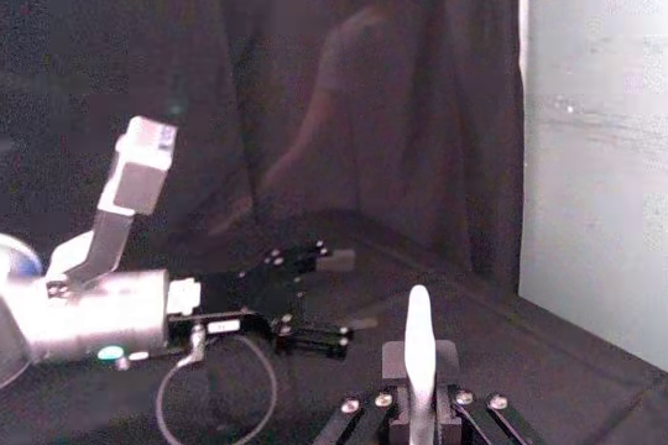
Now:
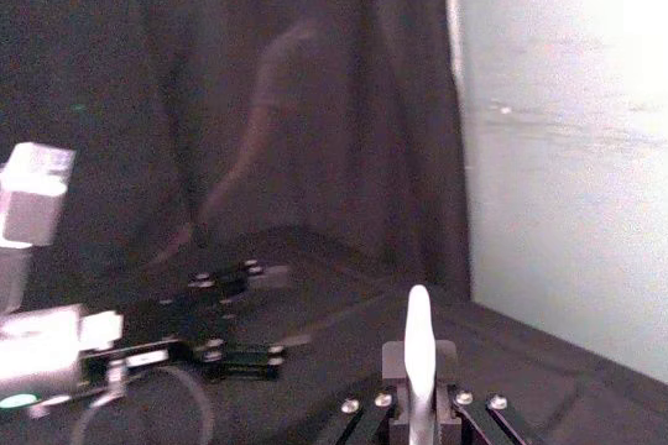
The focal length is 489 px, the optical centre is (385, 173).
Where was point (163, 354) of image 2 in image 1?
[238, 324]
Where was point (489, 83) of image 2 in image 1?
[554, 80]
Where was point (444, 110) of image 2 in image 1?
[506, 104]
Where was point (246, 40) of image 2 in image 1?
[316, 23]
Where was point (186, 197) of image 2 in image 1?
[248, 173]
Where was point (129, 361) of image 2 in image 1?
[208, 328]
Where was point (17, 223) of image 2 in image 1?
[128, 191]
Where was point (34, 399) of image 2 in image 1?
[122, 353]
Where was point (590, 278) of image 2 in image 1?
[644, 287]
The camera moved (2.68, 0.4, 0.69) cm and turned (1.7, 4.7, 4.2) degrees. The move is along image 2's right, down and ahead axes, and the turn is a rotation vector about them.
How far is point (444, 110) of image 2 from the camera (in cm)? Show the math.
In image 1: (506, 104)
Lens distortion: small
Corrected for the turn = (506, 104) rotated by (-1.7, -4.7, -4.2) degrees = (459, 113)
Disparity in x = 459 - 444 = 15 px
Pixels from centre = 459 - 385 = 74 px
Depth = (focal length * move right - pixels from centre * move ahead) / disparity = (489 * 2.68 - 74 * 0.69) / 15 = (1310.52 - 51.06) / 15 = 1259.46 / 15 = 84.0 cm
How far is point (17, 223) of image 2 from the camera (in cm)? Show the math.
In image 1: (128, 191)
Lens distortion: small
Corrected for the turn = (128, 191) rotated by (-1.7, -4.7, -4.2) degrees = (76, 228)
Disparity in x = 76 - 17 = 59 px
Pixels from centre = 76 - 385 = -309 px
Depth = (focal length * move right - pixels from centre * move ahead) / disparity = (489 * 2.68 - (-309) * 0.69) / 59 = (1310.52 - (-213.21)) / 59 = 1523.73 / 59 = 25.8 cm
